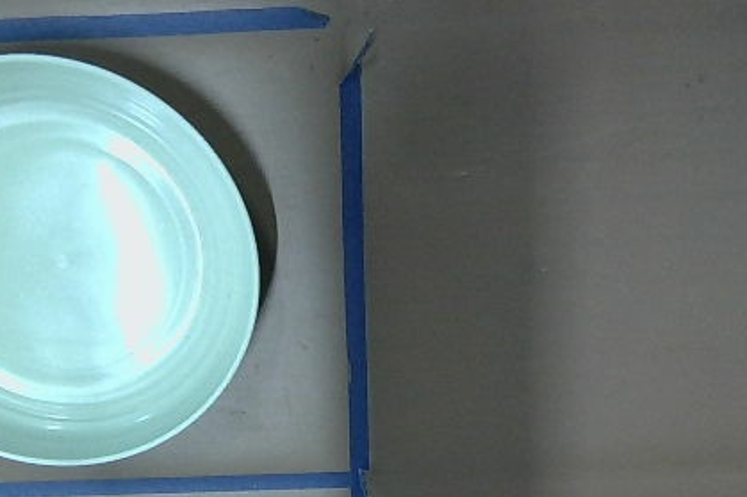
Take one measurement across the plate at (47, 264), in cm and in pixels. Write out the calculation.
Physical size ≈ 18.5 cm
Edges: (44, 56), (44, 464)
Size in the image = 464 − 56 = 408 px
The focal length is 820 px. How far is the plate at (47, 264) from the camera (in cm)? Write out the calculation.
Depth = focal length × physical size ÷ size in the image = 820 × 18.5 ÷ 408 = 37.2 cm
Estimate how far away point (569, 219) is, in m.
0.367
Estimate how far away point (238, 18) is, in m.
0.337
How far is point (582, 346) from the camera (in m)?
0.386
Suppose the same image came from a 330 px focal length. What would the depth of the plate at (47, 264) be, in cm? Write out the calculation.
Depth = focal length × physical size ÷ size in the image = 330 × 18.5 ÷ 408 = 15.0 cm
